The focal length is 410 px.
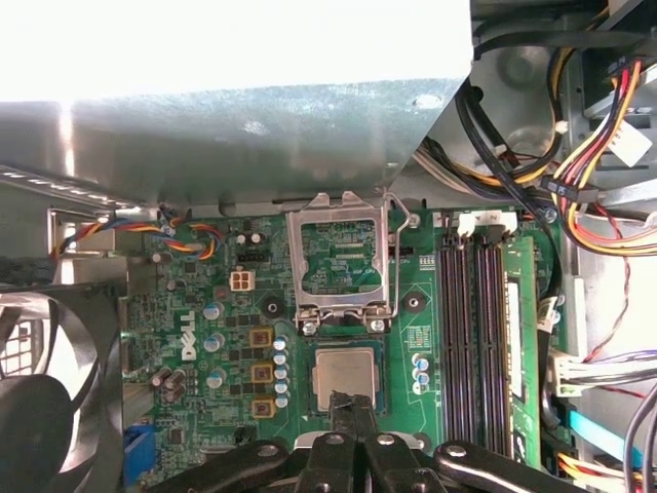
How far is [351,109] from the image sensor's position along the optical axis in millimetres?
94

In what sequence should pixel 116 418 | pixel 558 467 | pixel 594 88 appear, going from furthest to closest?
pixel 594 88 > pixel 558 467 > pixel 116 418

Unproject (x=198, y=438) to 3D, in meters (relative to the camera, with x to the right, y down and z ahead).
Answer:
(-0.071, 0.101, 0.218)

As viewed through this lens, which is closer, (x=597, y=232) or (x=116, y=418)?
(x=116, y=418)

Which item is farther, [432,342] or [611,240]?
[432,342]

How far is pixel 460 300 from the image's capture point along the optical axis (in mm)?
212

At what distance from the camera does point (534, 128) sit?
0.231 m

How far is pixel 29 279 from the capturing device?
127mm

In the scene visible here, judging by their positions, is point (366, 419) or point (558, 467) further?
point (558, 467)

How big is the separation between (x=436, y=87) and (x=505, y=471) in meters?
0.090

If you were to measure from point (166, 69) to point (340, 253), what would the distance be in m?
0.151

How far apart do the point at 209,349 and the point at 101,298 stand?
6.8 centimetres

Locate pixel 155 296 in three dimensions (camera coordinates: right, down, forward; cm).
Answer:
(-9.5, 2.5, 22.1)

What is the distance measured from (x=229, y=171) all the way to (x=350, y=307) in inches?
3.84

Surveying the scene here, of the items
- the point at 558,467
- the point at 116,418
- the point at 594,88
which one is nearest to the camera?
the point at 116,418

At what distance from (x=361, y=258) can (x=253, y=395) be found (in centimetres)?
9.4

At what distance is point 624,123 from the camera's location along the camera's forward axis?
0.584 feet

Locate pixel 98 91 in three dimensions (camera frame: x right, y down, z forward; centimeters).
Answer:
(-4.6, -3.2, 8.0)

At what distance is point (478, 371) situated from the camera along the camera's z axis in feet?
0.707

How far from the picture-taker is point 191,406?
219 mm

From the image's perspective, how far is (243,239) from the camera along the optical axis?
0.211 metres

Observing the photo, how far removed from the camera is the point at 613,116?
17.4 centimetres

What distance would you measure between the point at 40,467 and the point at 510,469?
0.135 m
